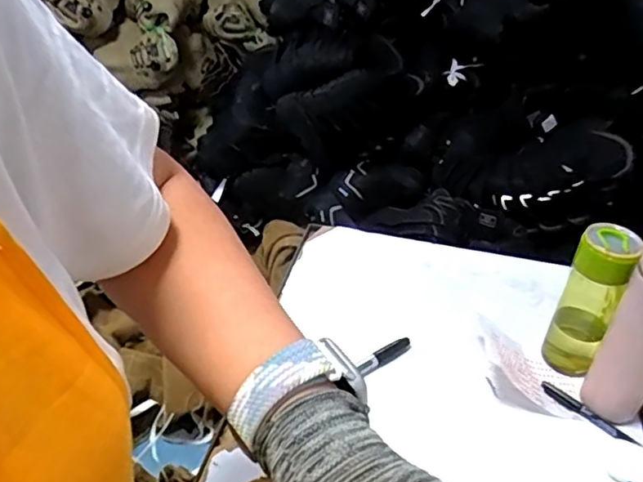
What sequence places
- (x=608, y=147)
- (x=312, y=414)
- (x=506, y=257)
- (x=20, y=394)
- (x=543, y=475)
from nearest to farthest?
(x=20, y=394)
(x=312, y=414)
(x=543, y=475)
(x=506, y=257)
(x=608, y=147)

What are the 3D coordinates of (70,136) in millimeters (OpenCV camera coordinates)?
(-110, -46, 261)

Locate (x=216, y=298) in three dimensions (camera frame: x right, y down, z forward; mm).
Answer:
(-56, 30, 312)

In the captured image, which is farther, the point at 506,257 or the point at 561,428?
the point at 506,257

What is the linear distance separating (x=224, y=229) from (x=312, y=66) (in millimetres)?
1566

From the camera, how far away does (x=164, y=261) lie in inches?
12.96

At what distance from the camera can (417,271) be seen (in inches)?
34.95

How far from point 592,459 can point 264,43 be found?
181.8 cm

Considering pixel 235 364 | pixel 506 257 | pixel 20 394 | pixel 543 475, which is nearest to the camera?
pixel 20 394

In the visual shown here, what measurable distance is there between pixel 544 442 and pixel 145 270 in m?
0.516

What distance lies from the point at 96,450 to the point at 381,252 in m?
0.724

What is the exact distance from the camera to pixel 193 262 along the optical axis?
12.95 inches

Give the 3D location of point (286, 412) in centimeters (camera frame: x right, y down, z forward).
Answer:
(-1.6, 7.7, 26.4)

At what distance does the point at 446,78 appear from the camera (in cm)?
183.5

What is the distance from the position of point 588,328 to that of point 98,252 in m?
0.621

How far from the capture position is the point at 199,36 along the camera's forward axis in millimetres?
2161

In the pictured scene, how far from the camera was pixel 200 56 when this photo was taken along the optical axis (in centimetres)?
217.6

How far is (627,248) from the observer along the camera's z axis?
62.1 cm

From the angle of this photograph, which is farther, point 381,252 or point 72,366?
point 381,252

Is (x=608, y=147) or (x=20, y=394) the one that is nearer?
(x=20, y=394)

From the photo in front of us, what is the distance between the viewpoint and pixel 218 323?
305 millimetres

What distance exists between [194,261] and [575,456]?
0.509 metres

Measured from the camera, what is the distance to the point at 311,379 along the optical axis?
0.273 m
